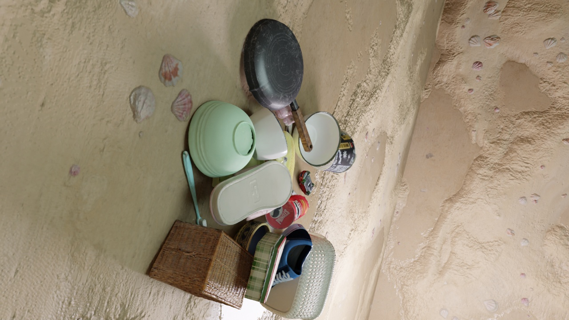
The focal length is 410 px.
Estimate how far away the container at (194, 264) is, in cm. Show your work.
Edge pixels: (159, 249), (249, 277)
Physical size parallel to the image plane ~ 18.3 cm
Size in the image = sqrt((249 - 159)**2 + (277 - 249)**2) = 94 px
Distance = focal length * physical size / size in the image = 410 * 18.3 / 94 = 79.8 cm
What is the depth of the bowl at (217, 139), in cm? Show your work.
Edge pixels: (219, 100), (219, 177)
Physical size parallel to the image plane ~ 14.7 cm
Size in the image = 177 - 100 = 77 px
Distance = focal length * physical size / size in the image = 410 * 14.7 / 77 = 78.3 cm
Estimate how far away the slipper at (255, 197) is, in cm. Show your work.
Edge pixels: (209, 208), (291, 178)
Physical size parallel to the image plane ~ 18.2 cm
Size in the image = sqrt((291 - 209)**2 + (208 - 178)**2) = 87 px
Distance = focal length * physical size / size in the image = 410 * 18.2 / 87 = 85.8 cm
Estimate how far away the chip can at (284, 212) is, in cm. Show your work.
Edge pixels: (270, 225), (306, 199)
Physical size parallel to the image plane ~ 11.8 cm
Size in the image = sqrt((306 - 270)**2 + (225 - 199)**2) = 44 px
Distance = focal length * physical size / size in the image = 410 * 11.8 / 44 = 110.0 cm
